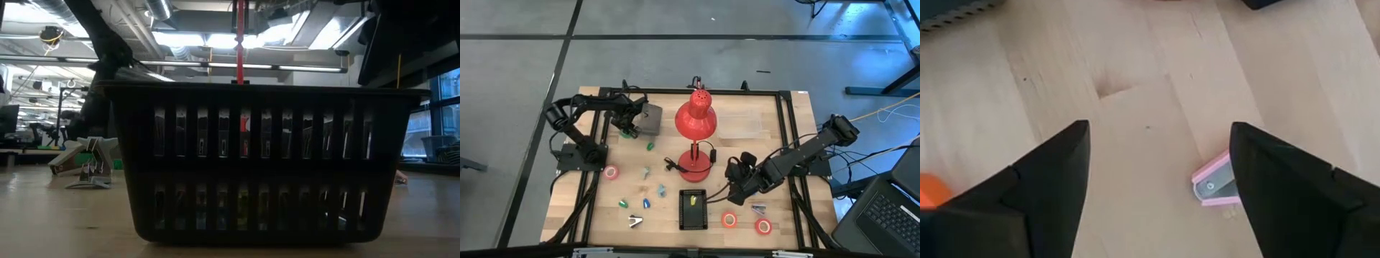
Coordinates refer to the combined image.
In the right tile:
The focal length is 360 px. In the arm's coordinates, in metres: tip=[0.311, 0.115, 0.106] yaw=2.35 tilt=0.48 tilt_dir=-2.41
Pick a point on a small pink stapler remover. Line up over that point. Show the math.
Small pink stapler remover: at (1214, 179)
Where the gripper would land: (1142, 129)
Offset right in the picture: about 0.045 m
Offset up in the picture: about -0.032 m
Picture right, in the arm's axes = (cos(yaw), sin(yaw)) = (cos(2.35), sin(2.35)) = (-0.703, 0.711)
Picture up, in the arm's axes = (-sin(yaw), cos(yaw)) = (-0.711, -0.703)
Move = offset right * picture right + offset up * picture up = 0.045 * (-0.703, 0.711) + (-0.032) * (-0.711, -0.703) = (-0.009, 0.054) m
Target = tip + move = (0.311, 0.115) + (-0.009, 0.054) = (0.302, 0.169) m
Distance to move = sqrt((-0.009)^2 + 0.054^2) = 0.055 m
Lined up already (within 0.02 m)? 0.055 >= 0.02, so no
